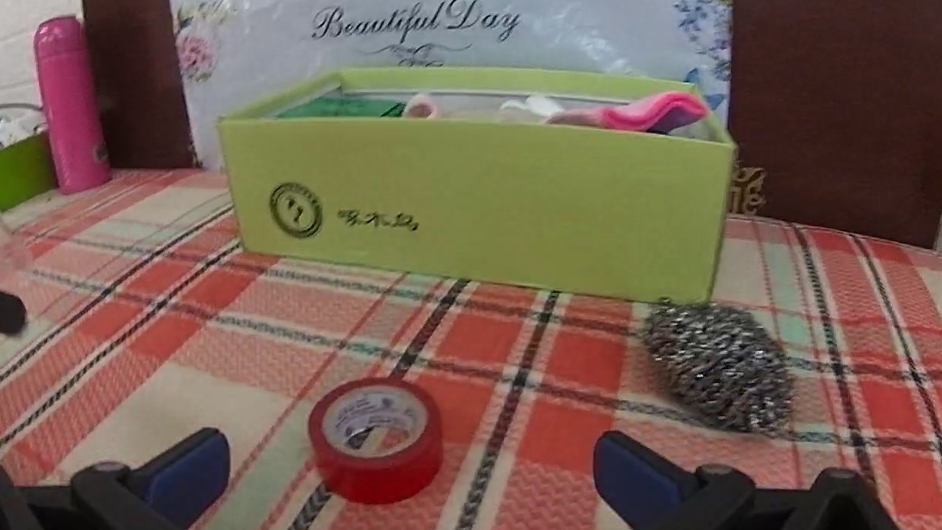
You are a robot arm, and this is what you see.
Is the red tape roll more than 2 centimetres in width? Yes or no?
yes
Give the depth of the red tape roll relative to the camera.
Roughly 19.4 centimetres.
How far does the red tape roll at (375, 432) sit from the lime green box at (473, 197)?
That's roughly 13.6 centimetres.
